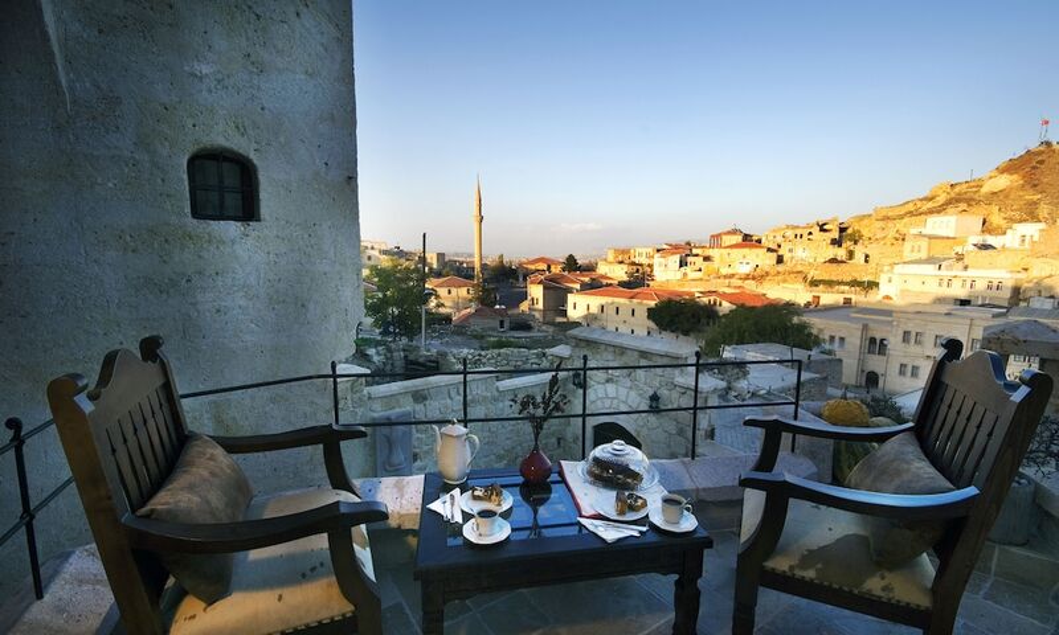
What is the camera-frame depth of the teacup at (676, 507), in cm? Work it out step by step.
Edge pixels: (674, 493), (674, 524)
Real size across the view ≈ 10.2 cm
Size in the image = 524 - 493 = 31 px
Focal length ≈ 480 px
Depth = focal length · real size / size in the image = 480 · 10.2 / 31 = 157.9 cm
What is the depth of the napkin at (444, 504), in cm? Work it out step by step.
Edge pixels: (456, 487), (456, 524)
Real size across the view ≈ 12.7 cm
Size in the image = 524 - 487 = 37 px
Depth = focal length · real size / size in the image = 480 · 12.7 / 37 = 164.8 cm
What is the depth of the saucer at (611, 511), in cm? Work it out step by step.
Edge pixels: (593, 503), (648, 510)
Real size across the view ≈ 19.3 cm
Size in the image = √((648 - 593)² + (510 - 503)²) = 55 px
Depth = focal length · real size / size in the image = 480 · 19.3 / 55 = 168.4 cm
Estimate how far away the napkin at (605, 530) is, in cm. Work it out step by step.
Edge pixels: (579, 522), (640, 533)
Real size across the view ≈ 20.0 cm
Size in the image = √((640 - 579)² + (533 - 522)²) = 62 px
Depth = focal length · real size / size in the image = 480 · 20.0 / 62 = 154.8 cm
